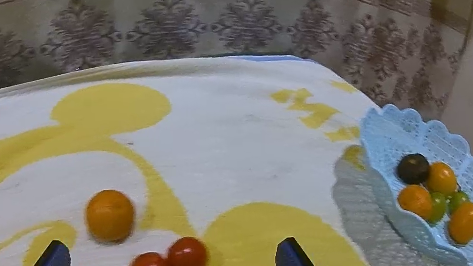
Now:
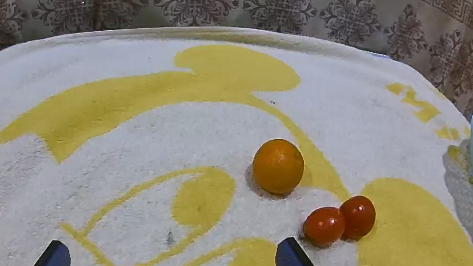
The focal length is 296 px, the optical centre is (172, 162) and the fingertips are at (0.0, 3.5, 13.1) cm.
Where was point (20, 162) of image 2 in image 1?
out of view
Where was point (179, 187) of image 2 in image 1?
[30, 242]
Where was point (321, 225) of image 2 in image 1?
out of view
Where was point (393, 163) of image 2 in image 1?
[259, 185]
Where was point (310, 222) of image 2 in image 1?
out of view
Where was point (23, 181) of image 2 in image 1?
out of view
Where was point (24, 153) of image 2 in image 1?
out of view
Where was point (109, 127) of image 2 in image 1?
out of view
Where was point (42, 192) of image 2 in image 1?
out of view
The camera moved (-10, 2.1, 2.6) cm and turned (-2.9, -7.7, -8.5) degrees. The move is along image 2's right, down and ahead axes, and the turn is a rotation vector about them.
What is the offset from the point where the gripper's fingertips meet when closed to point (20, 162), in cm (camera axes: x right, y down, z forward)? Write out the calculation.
In image 1: out of view, so can't triangulate
Depth by eye ≈ 21.1 cm
Right of the camera ≈ -11.9 cm
Down from the camera ≈ 0.0 cm
From the fingertips = (right, down, depth) - fingertips = (-11.9, 0.0, 21.1) - (0.0, 3.5, 13.1) = (-11.9, -3.5, 8.0) cm
Between the fingers? no
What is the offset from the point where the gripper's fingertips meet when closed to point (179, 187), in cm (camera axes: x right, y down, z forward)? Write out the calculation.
In image 1: (30, 242)
Lens distortion: too large to triangulate
Depth by eye ≈ 20.8 cm
Right of the camera = (x - centre x) · depth / focal length = (179 - 172) · 20.8 / 296 = 0.5 cm
Down from the camera = (y - centre y) · depth / focal length = (187 - 162) · 20.8 / 296 = 1.8 cm
From the fingertips = (right, down, depth) - fingertips = (0.5, 1.8, 20.8) - (0.0, 3.5, 13.1) = (0.5, -1.7, 7.7) cm
Between the fingers? no
